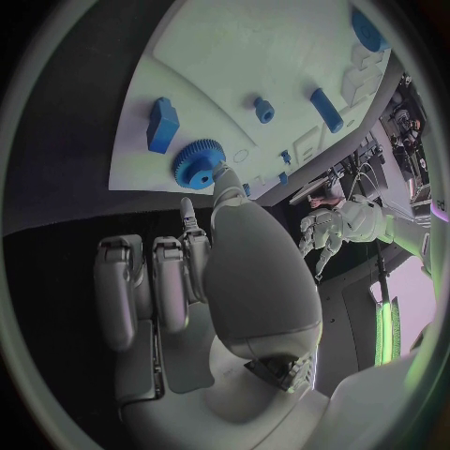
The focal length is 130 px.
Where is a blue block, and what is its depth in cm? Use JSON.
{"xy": [160, 125], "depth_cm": 5.9}
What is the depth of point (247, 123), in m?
0.10
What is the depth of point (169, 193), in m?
0.18
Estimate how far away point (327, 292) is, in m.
1.86
